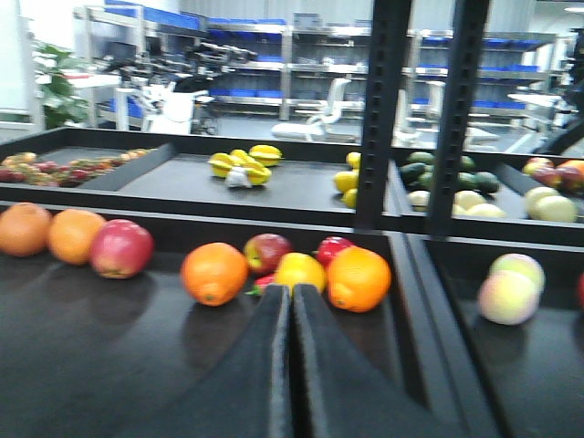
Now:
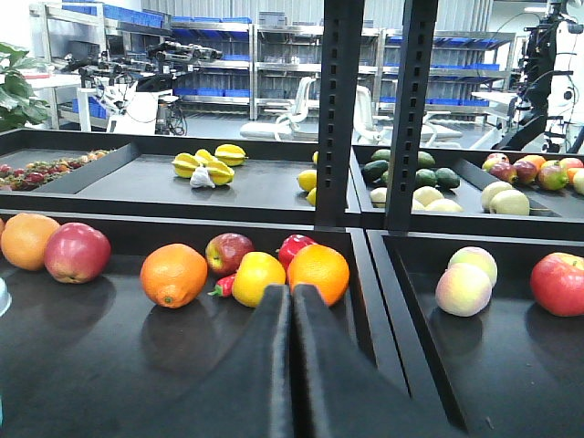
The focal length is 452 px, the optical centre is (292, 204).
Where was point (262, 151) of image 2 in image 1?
[297, 152]
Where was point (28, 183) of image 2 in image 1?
[73, 180]
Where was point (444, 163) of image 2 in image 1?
[485, 167]
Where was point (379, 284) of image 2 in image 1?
[420, 289]
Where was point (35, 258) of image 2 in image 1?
[81, 253]
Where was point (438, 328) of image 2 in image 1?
[481, 335]
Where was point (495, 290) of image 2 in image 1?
[541, 299]
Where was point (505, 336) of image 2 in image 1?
[552, 347]
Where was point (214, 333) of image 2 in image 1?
hidden
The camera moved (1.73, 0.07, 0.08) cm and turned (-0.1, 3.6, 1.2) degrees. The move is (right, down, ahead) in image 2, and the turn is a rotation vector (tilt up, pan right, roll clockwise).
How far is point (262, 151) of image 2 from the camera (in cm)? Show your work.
Same point in image 1: (297, 152)
Lens distortion: small
With the camera's turn undone = (297, 152) rotated by (0.1, -3.6, -1.2) degrees = (267, 151)
Shift in x = 267 - 262 = 5 px, too small to triangulate
Estimated depth ≈ 156.5 cm
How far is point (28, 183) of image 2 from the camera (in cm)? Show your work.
Same point in image 1: (73, 180)
Lens distortion: small
With the camera's turn undone = (73, 180) rotated by (0.1, -3.6, -1.2) degrees = (36, 183)
Shift in x = 36 - 28 = 8 px, too small to triangulate
Estimated depth ≈ 118.5 cm
